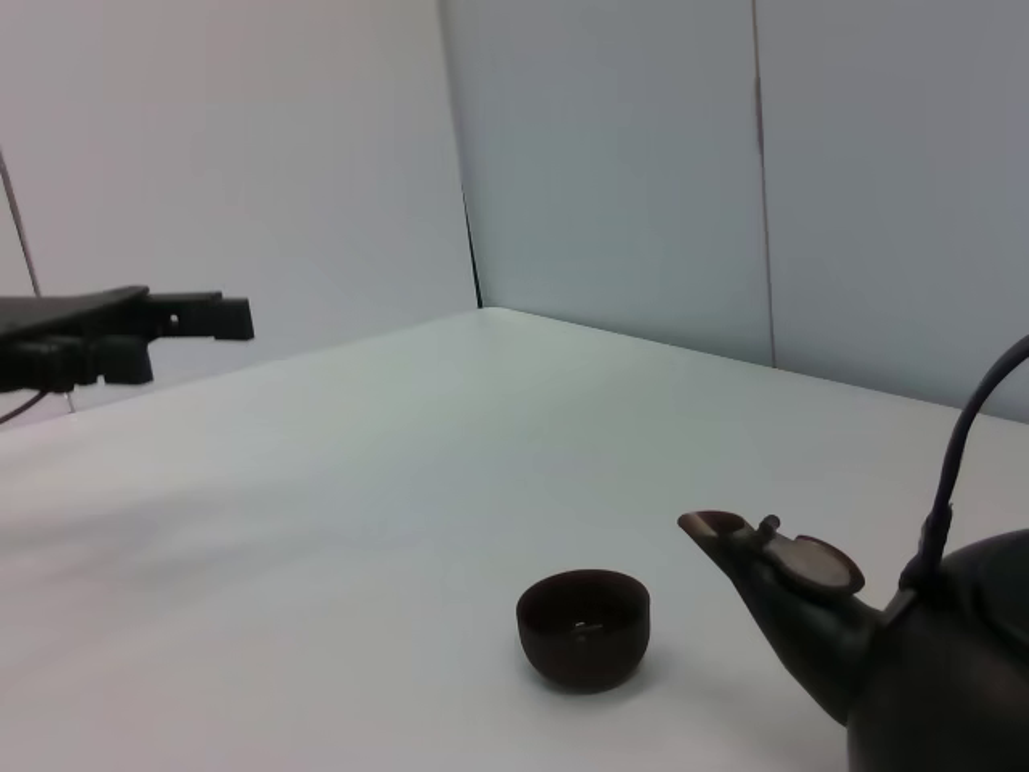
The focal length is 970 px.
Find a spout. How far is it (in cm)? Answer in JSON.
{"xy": [798, 586], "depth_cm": 24.8}
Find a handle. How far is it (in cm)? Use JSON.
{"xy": [923, 566], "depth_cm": 23.6}
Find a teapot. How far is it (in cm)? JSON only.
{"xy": [923, 676], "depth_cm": 21.8}
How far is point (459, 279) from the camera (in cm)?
99.1
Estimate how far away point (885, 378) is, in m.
0.641
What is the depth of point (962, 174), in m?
0.554
